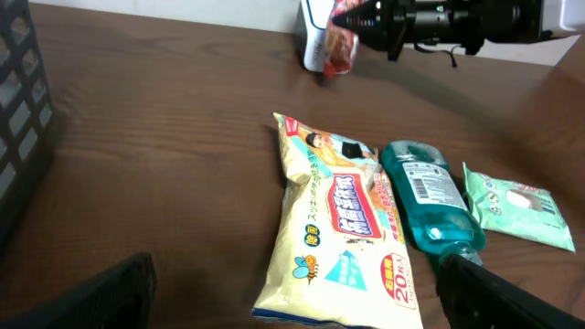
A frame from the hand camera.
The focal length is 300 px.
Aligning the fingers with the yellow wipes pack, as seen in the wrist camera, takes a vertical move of 0.08 m down.
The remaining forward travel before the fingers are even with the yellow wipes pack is 0.07 m.
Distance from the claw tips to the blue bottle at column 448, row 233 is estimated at 0.22 m.
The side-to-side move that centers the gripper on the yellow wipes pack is 0.03 m right.
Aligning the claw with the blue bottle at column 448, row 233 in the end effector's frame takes 0.14 m right and 0.10 m down.
